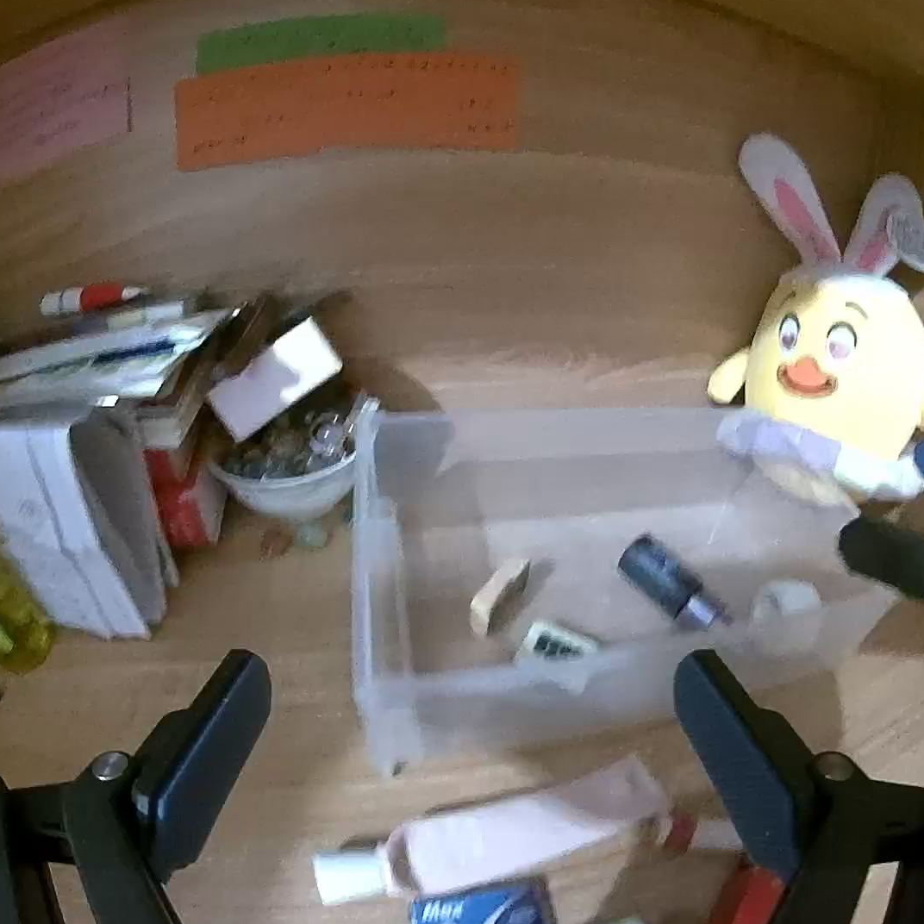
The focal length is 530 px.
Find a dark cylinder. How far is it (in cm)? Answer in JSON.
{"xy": [672, 585], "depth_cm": 25.5}
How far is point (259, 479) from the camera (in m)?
0.272
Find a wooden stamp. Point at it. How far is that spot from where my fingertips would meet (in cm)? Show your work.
Where the fingertips would meet: at (471, 647), depth ~ 13.1 cm
Wooden stamp: at (499, 596), depth ~ 24.8 cm
Ahead = object depth - fingertip depth = 24.8 - 13.1 = 11.7 cm
Right of the fingertips ~ 1.3 cm
Down from the fingertips ~ 0.6 cm
Distance = sqrt(ahead**2 + right**2 + down**2) = sqrt(11.7**2 + 1.3**2 + 0.6**2) = 11.8 cm
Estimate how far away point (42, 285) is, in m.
0.243
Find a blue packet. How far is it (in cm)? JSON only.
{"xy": [481, 919], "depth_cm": 15.2}
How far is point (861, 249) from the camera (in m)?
0.279
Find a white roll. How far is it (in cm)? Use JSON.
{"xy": [789, 598], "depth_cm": 23.5}
